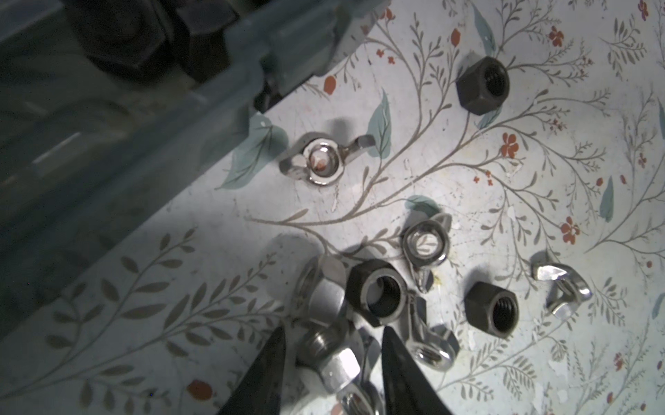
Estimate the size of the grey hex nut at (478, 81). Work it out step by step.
Real size ≈ 2.5 cm
Edge pixels: (469, 67), (497, 108)
Size in pixels = √((497 − 469)² + (108 − 67)²) = 50 px
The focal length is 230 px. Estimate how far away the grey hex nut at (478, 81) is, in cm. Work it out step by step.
Depth = focal length × real size / size in pixels = 230 × 2.5 / 50 = 11.5 cm
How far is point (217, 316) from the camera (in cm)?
8.9
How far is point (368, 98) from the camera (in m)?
0.112
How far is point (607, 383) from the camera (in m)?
0.165
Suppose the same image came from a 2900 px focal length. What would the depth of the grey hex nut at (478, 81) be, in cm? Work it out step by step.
Depth = focal length × real size / size in pixels = 2900 × 2.5 / 50 = 145.0 cm
